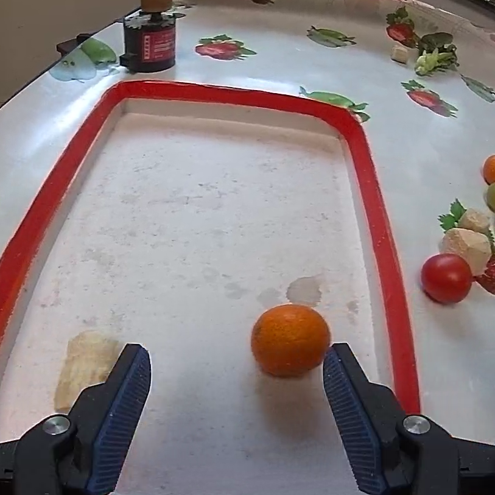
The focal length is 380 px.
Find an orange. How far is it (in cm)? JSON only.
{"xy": [290, 337], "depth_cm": 15.6}
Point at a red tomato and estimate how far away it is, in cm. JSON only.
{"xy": [445, 274], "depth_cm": 20.2}
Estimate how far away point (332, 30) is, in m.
0.531
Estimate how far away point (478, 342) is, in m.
0.200
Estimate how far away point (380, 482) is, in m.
0.064
